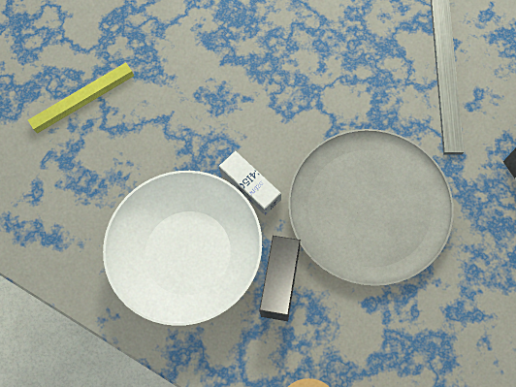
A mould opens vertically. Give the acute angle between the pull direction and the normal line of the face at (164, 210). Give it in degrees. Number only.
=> 34
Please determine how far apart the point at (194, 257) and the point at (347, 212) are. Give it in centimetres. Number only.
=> 14.1
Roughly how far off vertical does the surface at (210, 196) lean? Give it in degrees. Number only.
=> 50
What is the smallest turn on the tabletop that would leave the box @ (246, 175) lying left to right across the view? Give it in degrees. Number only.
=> 45
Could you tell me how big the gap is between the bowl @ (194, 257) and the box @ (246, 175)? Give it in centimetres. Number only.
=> 1.3
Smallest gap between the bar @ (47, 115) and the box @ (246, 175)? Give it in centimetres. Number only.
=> 13.6
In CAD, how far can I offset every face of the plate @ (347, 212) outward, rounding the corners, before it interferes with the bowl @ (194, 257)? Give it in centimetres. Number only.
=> 3.5
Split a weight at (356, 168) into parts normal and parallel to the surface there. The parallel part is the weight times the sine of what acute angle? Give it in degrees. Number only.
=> 0
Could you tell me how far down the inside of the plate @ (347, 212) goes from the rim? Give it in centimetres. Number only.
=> 0.9
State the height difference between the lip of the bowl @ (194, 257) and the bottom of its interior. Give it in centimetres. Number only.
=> 2.7
